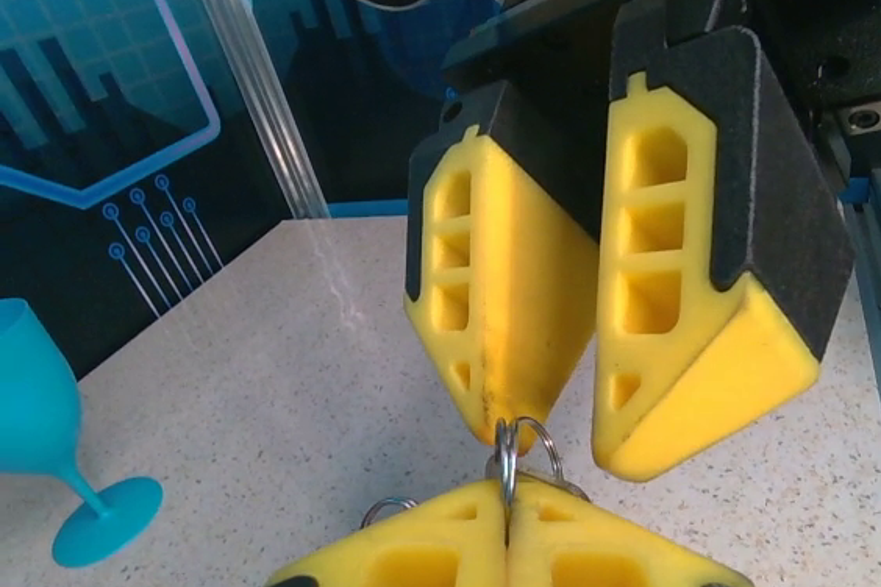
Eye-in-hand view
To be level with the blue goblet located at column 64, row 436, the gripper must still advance 0.225 m.
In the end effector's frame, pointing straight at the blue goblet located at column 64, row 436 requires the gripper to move down.
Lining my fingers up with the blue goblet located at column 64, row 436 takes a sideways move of 0.280 m to the left.
